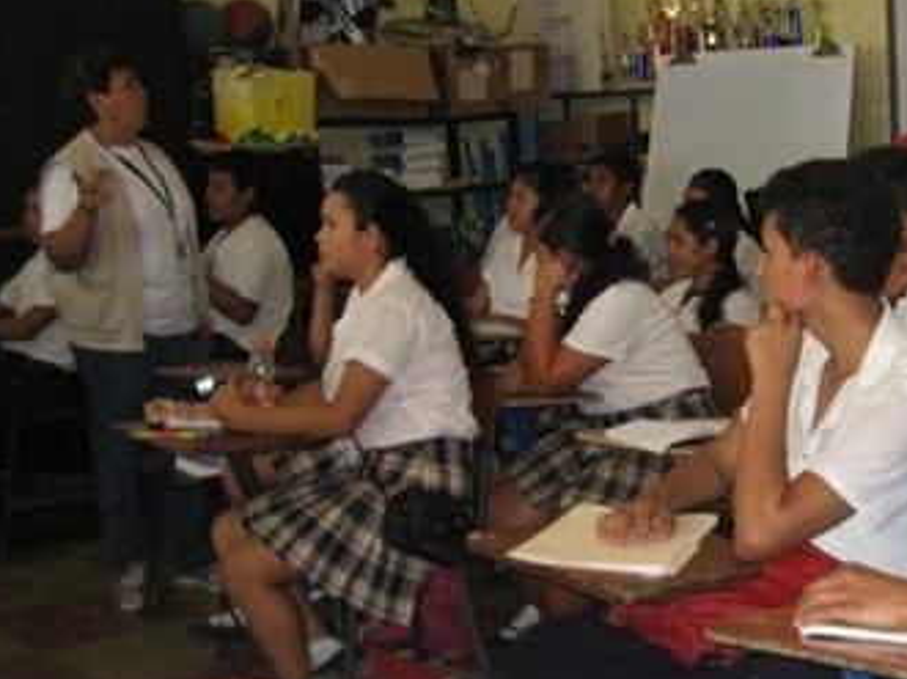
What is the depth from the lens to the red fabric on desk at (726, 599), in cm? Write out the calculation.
Opposite edges: (621, 627), (834, 558)
True size parallel to the image plane ≈ 35.6 cm
Size in the image = sqrt((834 - 621)^2 + (627 - 558)^2) = 224 px
Focal length ≈ 1740 px
Distance from the camera = focal length * true size / size in the image = 1740 * 35.6 / 224 = 276.5 cm
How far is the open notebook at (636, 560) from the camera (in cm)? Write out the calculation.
Opposite edges: (506, 555), (717, 520)
True size parallel to the image plane ≈ 32.3 cm
Size in the image = sqrt((717 - 506)^2 + (555 - 520)^2) = 214 px
Distance from the camera = focal length * true size / size in the image = 1740 * 32.3 / 214 = 262.6 cm
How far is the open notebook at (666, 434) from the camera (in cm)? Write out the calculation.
Opposite edges: (602, 433), (723, 431)
True size parallel to the image plane ≈ 25.4 cm
Size in the image = sqrt((723 - 602)^2 + (433 - 431)^2) = 121 px
Distance from the camera = focal length * true size / size in the image = 1740 * 25.4 / 121 = 365.3 cm
